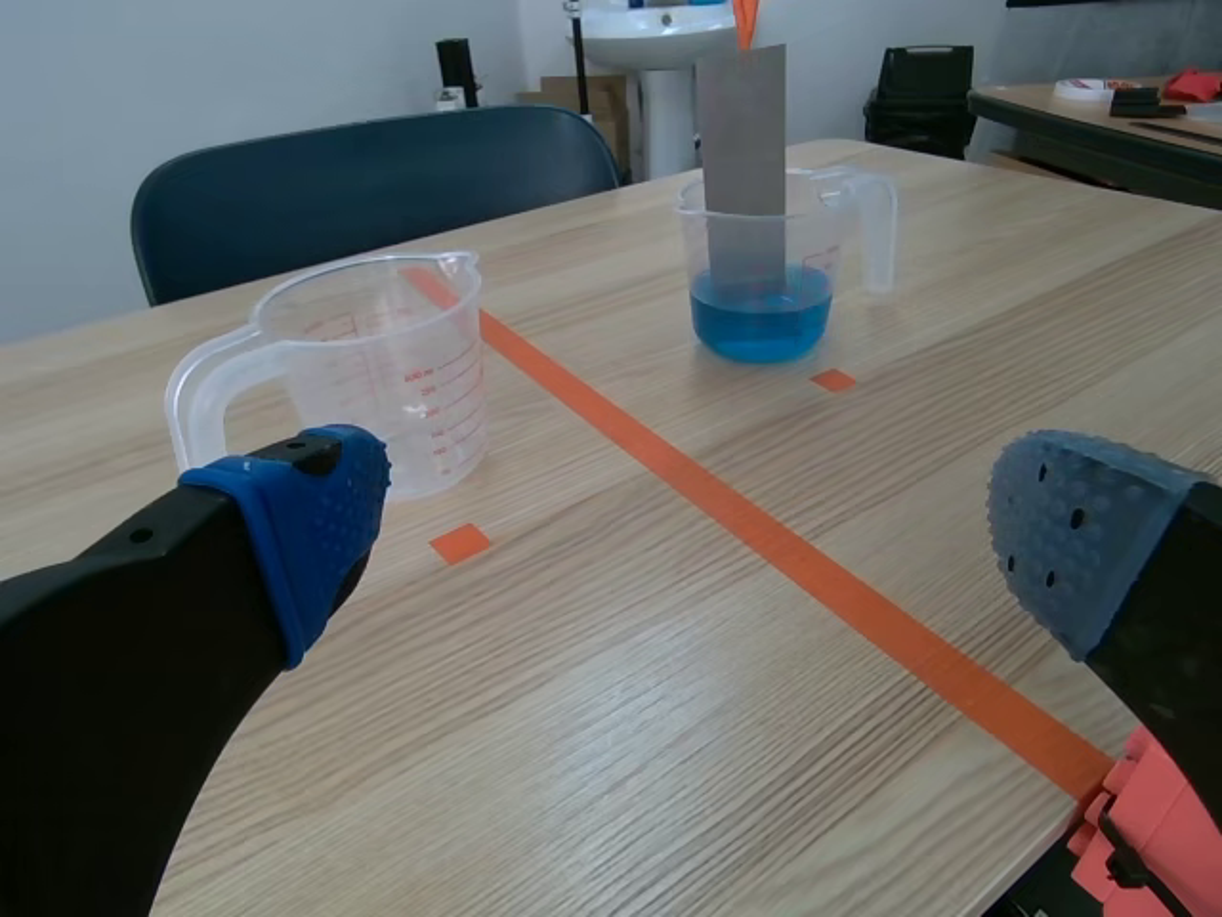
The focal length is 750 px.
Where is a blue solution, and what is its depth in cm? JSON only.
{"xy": [749, 325], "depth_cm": 40.0}
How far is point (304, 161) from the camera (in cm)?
66.9
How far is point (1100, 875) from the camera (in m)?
0.19
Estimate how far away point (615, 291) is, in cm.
52.2
